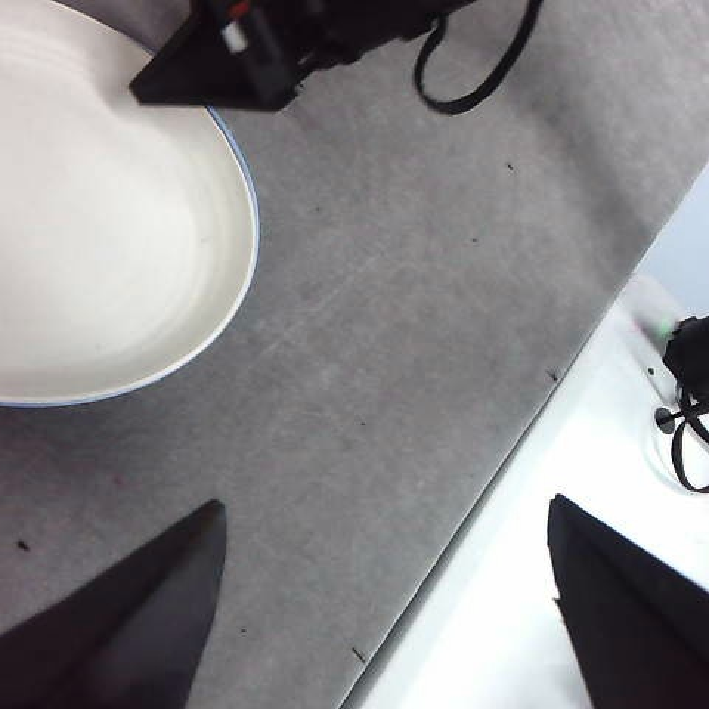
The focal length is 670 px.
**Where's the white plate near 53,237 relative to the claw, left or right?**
Left.

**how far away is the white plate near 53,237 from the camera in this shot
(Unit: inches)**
12.0 inches.

